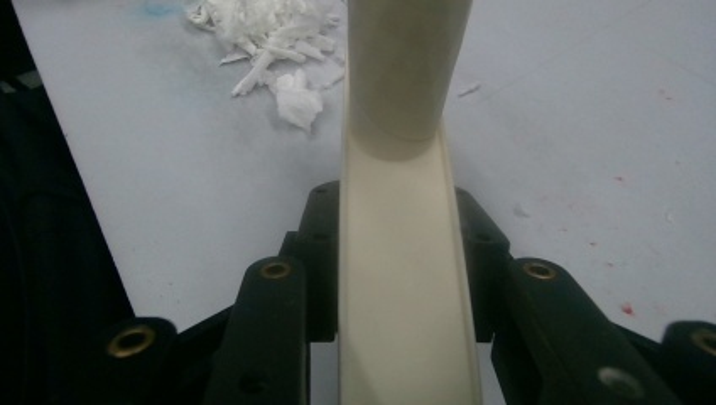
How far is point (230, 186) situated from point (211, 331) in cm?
13.5

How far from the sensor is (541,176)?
195 mm

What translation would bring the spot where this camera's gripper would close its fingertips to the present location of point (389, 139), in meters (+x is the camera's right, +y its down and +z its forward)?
(-0.001, -0.023, -0.019)

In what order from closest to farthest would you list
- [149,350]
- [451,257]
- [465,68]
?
[149,350] → [451,257] → [465,68]

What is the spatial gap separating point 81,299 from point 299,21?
221mm

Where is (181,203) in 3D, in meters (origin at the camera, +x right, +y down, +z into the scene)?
(-0.090, 0.001, 0.188)

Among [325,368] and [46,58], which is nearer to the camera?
[325,368]

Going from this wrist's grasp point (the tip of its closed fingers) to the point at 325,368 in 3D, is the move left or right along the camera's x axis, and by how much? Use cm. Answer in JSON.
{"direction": "left", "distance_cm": 2.2}

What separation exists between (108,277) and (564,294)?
215 millimetres

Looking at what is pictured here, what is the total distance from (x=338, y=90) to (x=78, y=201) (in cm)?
17.1

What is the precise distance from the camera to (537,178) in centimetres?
19.4

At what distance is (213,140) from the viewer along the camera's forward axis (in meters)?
0.209

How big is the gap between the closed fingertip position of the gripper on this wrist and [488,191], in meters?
0.099

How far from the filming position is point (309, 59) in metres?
0.244

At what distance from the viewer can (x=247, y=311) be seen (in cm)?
6.1

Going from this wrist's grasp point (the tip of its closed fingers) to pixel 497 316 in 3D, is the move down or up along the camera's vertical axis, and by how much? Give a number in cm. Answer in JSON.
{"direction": "down", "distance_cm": 1.7}

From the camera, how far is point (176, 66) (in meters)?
0.242

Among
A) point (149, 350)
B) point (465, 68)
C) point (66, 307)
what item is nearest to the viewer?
point (149, 350)

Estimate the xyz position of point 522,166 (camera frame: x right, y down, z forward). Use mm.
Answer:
(90, -20, 198)

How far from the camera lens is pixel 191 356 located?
6.4 centimetres

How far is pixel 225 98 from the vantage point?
225 millimetres

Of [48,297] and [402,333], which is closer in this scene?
[402,333]

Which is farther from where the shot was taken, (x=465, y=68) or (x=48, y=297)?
(x=465, y=68)

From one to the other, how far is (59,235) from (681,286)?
31.7cm

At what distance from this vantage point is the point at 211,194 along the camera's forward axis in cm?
19.0

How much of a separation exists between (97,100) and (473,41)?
0.248 metres

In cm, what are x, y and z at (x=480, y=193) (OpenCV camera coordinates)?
(6.4, -0.5, 18.9)
